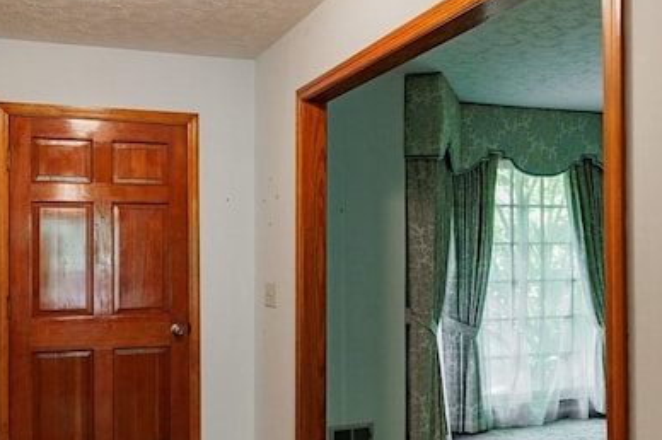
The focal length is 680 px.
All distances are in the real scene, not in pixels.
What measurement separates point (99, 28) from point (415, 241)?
2.32 meters

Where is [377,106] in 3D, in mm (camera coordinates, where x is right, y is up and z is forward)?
(293, 719, 4428)

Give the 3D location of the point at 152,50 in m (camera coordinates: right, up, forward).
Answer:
(-0.97, 0.92, 3.68)

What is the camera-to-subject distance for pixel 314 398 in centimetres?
316

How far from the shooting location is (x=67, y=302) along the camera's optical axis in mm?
3478

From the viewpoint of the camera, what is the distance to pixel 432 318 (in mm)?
4470

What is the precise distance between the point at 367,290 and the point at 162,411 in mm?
1463

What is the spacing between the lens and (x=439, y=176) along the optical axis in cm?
464

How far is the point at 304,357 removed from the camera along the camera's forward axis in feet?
10.4

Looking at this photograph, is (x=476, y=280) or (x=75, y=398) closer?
(x=75, y=398)

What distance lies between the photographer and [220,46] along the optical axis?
3661 mm

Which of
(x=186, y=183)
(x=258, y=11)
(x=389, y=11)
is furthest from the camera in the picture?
(x=186, y=183)

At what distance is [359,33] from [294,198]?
0.88 metres

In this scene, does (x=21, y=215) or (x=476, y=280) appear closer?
(x=21, y=215)

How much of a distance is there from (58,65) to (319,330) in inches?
76.6

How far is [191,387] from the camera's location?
3.68 meters

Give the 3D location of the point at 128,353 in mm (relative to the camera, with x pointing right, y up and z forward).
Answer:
(-1097, -727, 3580)

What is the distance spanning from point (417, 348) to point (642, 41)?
3.14m

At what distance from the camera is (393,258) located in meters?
4.41

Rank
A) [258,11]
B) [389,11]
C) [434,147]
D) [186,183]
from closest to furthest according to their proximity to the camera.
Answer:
[389,11] < [258,11] < [186,183] < [434,147]

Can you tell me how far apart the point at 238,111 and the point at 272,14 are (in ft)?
2.73

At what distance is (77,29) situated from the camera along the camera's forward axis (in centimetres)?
331

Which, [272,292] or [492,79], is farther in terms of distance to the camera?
[492,79]
